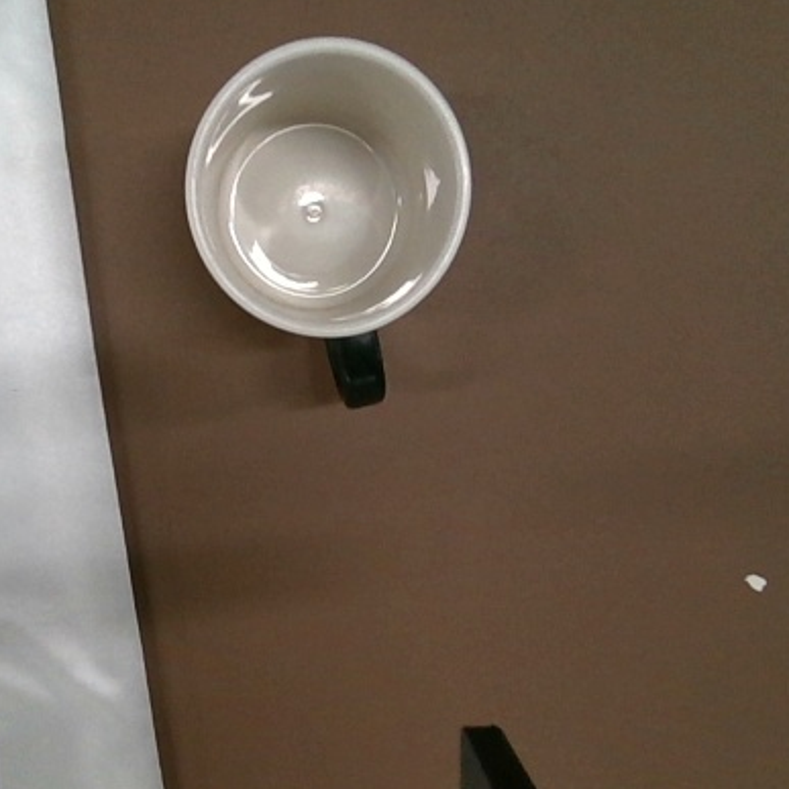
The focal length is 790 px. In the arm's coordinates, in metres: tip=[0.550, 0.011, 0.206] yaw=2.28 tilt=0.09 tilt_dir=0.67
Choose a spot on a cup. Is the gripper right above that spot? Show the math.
Cup: at (329, 170)
Going straight down, the gripper lands at: (255, 487)
Error right in the image ~ 0.034 m
Error up in the image ~ 0.141 m
Image right, in the arm's axes = (cos(yaw), sin(yaw)) = (cos(2.28), sin(2.28)) = (-0.651, 0.759)
Image up, in the arm's axes = (-sin(yaw), cos(yaw)) = (-0.759, -0.651)
Move = error right * image right + error up * image up = 0.034 * (-0.651, 0.759) + 0.141 * (-0.759, -0.651) = (-0.129, -0.066) m
Target = tip + move = (0.550, 0.011) + (-0.129, -0.066) = (0.421, -0.055) m
Distance to move = sqrt((-0.129)**2 + (-0.066)**2) = 0.145 m
Lined up (within 0.02 m)? 0.145 >= 0.02, so no
